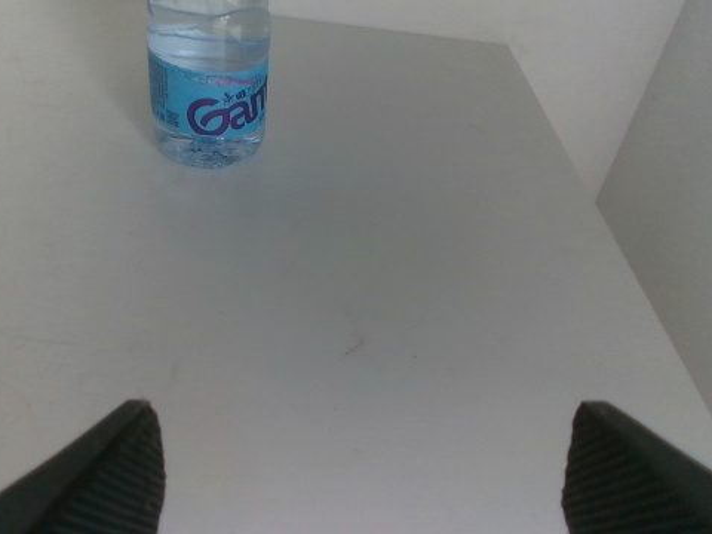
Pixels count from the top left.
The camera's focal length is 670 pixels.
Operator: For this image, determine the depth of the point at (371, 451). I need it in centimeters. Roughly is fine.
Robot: approximately 26 centimeters
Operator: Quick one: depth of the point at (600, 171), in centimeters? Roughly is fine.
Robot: approximately 73 centimeters
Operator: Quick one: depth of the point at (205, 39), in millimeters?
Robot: approximately 342 millimeters
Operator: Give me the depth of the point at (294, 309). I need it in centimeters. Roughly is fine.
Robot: approximately 31 centimeters
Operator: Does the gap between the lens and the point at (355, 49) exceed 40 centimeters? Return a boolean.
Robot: true
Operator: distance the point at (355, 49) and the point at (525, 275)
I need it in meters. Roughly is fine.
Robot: approximately 0.30 meters
